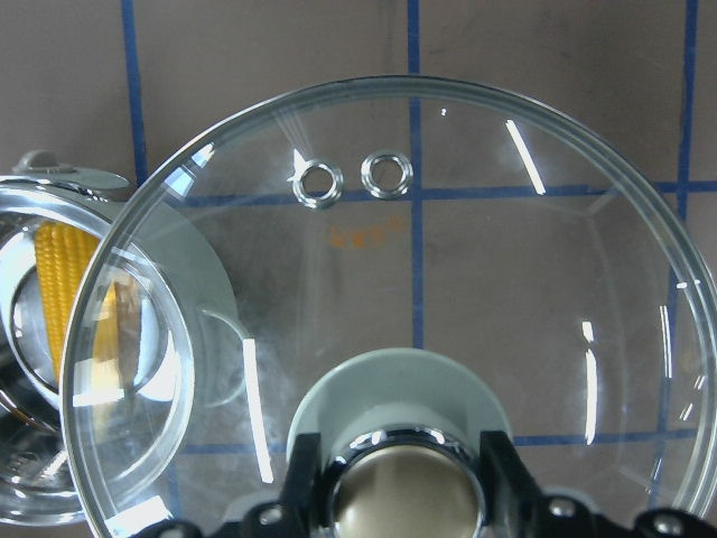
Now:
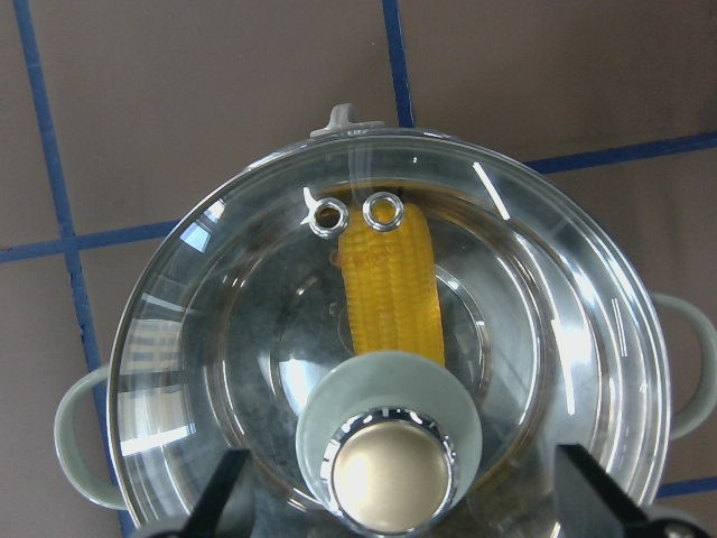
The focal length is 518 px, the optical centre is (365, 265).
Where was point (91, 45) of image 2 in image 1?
out of view
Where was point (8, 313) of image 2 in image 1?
out of view
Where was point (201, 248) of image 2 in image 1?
out of view
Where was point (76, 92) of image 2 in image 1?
out of view
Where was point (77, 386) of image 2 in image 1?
out of view
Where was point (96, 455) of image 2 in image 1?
out of view
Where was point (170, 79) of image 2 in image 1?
out of view
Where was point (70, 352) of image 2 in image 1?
out of view
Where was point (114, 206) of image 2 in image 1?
out of view
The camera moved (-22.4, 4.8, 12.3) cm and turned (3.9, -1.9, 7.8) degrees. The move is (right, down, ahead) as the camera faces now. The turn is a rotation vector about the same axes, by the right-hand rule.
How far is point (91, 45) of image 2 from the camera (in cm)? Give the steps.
In image 1: out of view, so can't triangulate
Depth ≈ 34.2 cm
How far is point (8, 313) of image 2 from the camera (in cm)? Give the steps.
In image 1: out of view, so can't triangulate
Depth ≈ 36.2 cm
